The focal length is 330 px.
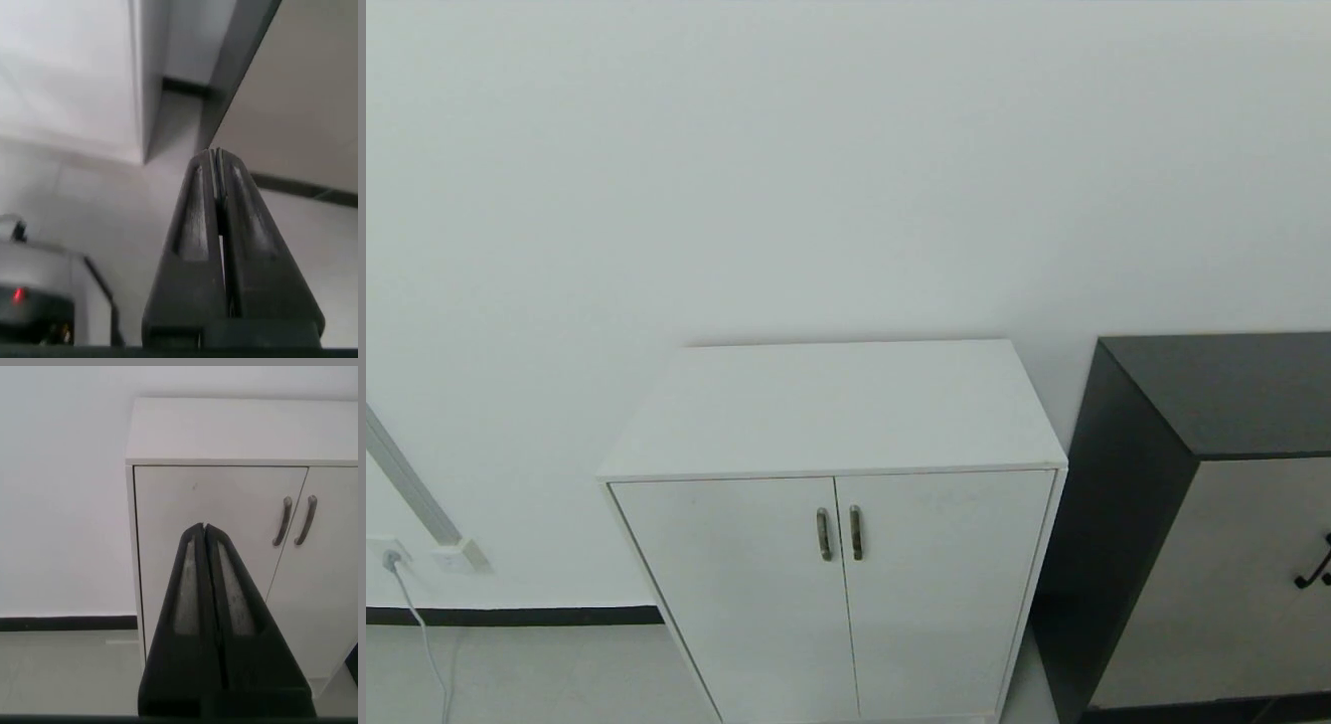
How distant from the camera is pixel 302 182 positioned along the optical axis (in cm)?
111.4

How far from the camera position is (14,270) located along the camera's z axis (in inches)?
40.15

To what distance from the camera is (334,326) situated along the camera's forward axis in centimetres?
116.6

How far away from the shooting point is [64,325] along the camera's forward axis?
40.15 inches

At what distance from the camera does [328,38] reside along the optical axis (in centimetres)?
45.8

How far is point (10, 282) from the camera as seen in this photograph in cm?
100.9

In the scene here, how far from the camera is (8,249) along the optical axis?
40.55 inches

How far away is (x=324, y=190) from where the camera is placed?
3.769 ft
